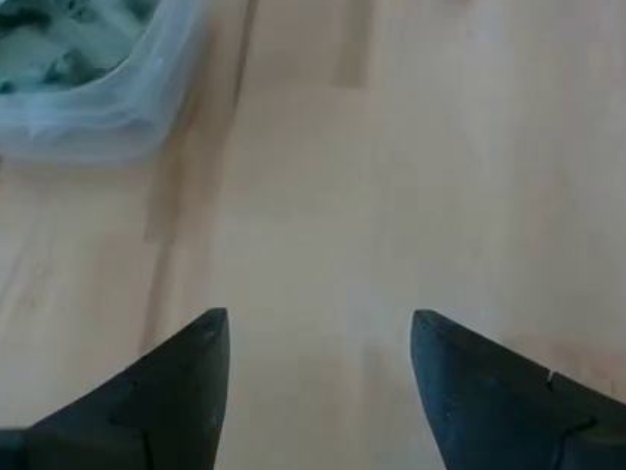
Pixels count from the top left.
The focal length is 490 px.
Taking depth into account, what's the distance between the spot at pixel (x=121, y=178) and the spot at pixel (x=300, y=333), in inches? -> Roughly 3.1 inches in a straight line.
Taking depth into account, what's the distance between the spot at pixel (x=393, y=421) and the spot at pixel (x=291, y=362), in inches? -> Roughly 1.3 inches in a straight line.
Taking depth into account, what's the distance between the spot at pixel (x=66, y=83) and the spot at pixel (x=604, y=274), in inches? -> Roughly 6.9 inches in a straight line.
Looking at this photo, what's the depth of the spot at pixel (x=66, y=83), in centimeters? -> 15.0 centimeters from the camera.
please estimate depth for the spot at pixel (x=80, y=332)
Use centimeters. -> Depth: 14.5 centimeters.
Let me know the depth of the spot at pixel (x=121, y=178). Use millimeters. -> About 161 millimeters from the camera.
